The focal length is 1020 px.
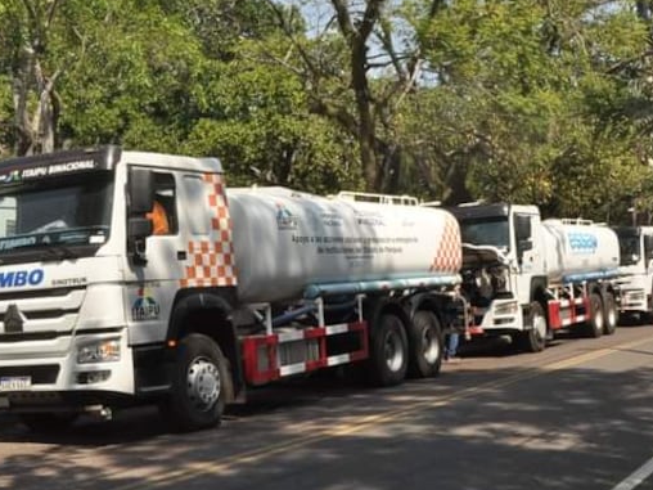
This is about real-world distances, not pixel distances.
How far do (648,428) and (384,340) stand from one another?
5397 millimetres

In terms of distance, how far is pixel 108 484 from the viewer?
27.7ft

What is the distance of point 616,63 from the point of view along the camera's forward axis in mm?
25625

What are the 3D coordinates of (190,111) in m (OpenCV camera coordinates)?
(-3.55, -3.51, 27.05)

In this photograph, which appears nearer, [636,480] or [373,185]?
[636,480]

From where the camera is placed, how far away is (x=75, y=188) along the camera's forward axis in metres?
10.8

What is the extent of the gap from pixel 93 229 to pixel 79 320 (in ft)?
3.07

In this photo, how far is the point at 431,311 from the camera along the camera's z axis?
17.0m

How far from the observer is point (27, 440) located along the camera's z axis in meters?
11.5

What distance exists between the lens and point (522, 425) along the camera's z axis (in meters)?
10.9

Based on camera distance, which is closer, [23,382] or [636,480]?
[636,480]

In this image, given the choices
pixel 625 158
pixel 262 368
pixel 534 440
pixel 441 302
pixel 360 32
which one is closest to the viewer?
pixel 534 440

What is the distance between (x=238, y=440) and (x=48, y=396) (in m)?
2.00

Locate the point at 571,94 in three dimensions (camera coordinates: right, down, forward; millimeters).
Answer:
(5397, -3317, 22312)

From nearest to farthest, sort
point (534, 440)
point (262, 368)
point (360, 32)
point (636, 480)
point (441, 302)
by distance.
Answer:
point (636, 480), point (534, 440), point (262, 368), point (441, 302), point (360, 32)

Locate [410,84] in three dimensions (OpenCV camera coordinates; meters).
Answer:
(1.89, -3.60, 22.88)

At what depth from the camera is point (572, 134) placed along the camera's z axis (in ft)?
85.5

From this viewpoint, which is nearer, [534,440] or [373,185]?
[534,440]

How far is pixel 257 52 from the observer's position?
23.2m

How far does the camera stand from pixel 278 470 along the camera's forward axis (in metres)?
8.73

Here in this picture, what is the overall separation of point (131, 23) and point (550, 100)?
9.01 meters

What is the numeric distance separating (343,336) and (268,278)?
2188mm

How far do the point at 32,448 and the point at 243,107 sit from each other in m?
16.3
